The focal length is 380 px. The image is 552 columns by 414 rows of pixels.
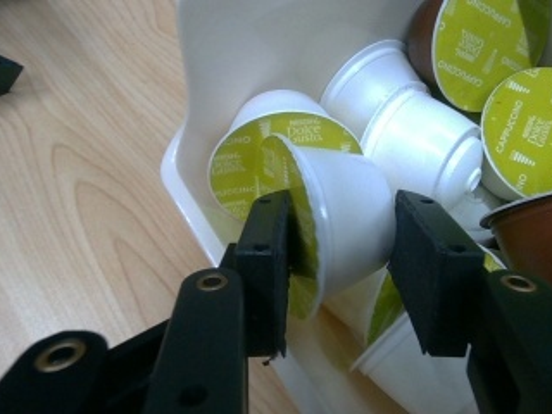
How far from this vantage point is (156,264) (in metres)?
0.17

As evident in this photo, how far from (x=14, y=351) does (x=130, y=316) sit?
4.2 centimetres

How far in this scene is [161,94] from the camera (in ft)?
0.73

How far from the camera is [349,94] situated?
0.460 ft

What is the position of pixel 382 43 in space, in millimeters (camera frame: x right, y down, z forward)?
(41, -63, 141)

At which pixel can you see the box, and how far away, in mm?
(199, 52), 104 mm

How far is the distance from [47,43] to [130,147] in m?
0.10

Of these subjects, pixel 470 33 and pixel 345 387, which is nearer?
pixel 470 33

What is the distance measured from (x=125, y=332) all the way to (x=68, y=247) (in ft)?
0.16

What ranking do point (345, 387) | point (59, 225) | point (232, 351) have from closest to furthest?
point (232, 351) < point (345, 387) < point (59, 225)

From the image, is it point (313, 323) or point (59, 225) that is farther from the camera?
point (59, 225)

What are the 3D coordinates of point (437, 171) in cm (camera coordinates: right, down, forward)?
(5.0, -1.1, 11.3)

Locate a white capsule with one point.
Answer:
(345,214)

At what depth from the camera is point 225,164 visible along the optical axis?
4.13 inches

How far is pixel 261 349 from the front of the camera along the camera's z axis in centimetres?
7.7

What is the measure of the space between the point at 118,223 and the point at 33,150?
0.210ft

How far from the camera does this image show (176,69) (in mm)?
234

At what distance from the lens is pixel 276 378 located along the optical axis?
15.0cm

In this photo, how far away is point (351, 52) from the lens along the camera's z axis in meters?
0.14
